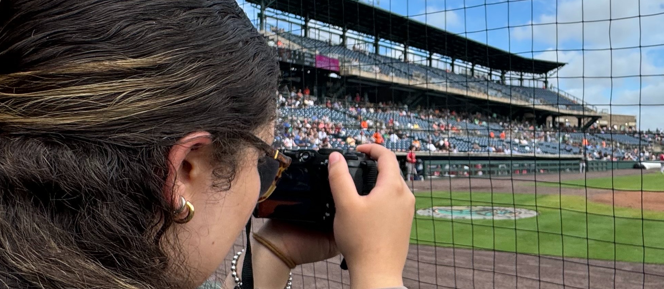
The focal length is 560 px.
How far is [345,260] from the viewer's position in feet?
3.11

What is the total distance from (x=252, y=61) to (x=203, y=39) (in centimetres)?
10

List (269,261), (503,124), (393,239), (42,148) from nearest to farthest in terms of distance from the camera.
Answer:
1. (42,148)
2. (393,239)
3. (269,261)
4. (503,124)

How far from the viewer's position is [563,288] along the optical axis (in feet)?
13.2

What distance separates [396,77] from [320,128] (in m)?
1.35

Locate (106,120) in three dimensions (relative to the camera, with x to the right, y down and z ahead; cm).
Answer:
(-26, -3, 74)

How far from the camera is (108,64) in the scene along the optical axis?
0.75 metres

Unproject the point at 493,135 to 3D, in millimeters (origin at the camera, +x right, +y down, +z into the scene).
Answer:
(1544, -83, 5107)

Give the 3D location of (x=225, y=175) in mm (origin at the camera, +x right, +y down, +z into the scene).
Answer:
(-146, 46, 877)

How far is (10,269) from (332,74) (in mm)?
6381

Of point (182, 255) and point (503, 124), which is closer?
point (182, 255)

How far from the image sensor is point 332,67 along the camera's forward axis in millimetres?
7543

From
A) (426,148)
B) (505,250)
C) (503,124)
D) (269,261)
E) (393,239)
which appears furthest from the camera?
(426,148)

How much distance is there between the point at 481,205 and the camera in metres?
12.5

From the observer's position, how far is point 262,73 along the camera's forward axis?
956 mm

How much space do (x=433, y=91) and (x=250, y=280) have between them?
274 centimetres

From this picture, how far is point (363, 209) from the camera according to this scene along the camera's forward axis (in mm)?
894

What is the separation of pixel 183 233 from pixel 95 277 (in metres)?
0.15

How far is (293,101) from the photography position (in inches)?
332

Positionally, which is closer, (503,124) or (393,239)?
(393,239)

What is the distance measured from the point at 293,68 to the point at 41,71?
409 centimetres

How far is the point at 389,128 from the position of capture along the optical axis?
548 cm

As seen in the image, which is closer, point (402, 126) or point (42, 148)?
point (42, 148)
